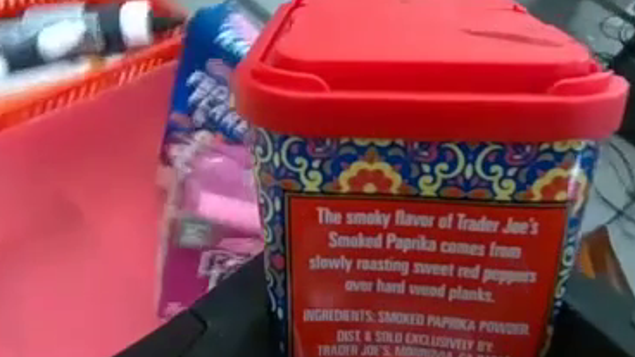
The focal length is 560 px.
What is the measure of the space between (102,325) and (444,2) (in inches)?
10.15

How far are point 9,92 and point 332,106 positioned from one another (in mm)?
297

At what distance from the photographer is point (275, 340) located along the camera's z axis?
79 millimetres

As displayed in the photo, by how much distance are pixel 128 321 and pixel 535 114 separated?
274 mm

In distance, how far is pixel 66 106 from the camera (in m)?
0.288

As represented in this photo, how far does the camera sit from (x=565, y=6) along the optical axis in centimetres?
270.3

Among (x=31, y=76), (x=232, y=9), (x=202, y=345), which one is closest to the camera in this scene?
(x=202, y=345)

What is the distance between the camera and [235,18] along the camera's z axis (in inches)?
10.61

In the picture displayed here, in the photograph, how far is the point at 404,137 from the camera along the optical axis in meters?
0.065

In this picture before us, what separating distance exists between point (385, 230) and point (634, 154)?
7.759 ft

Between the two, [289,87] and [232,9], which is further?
[232,9]

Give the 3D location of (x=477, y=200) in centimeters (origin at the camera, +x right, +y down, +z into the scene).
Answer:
(2.0, 0.3, 6.9)

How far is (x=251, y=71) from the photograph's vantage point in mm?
69

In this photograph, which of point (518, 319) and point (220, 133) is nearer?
point (518, 319)

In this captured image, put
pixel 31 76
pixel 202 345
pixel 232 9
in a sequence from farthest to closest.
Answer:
pixel 31 76 → pixel 232 9 → pixel 202 345

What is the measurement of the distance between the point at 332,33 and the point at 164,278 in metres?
0.181

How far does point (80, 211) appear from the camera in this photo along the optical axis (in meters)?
0.323

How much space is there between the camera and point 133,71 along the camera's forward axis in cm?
33.3

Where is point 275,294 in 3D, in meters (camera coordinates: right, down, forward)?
(-0.006, 0.016, 0.078)

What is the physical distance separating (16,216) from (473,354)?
293mm

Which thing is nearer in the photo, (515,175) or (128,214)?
(515,175)

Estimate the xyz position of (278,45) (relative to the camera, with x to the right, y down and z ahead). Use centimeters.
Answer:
(-0.5, -1.7, 7.2)

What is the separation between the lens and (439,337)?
0.254 ft
